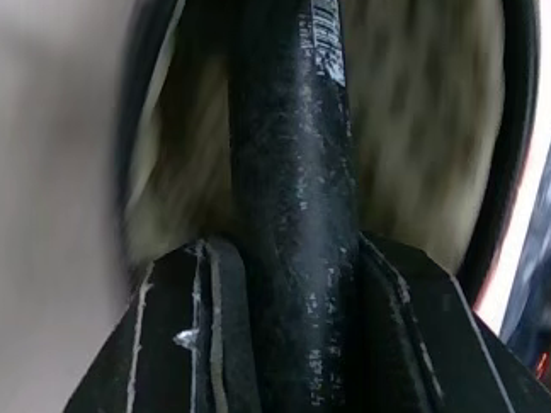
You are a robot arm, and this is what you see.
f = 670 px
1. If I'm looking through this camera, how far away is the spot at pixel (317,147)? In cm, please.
9.4
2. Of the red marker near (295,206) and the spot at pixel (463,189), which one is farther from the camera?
spot at pixel (463,189)
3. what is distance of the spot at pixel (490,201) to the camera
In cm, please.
11.5
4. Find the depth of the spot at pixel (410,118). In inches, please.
4.5
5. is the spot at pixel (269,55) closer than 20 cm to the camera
yep
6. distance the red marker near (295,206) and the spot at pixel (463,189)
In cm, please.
3.8
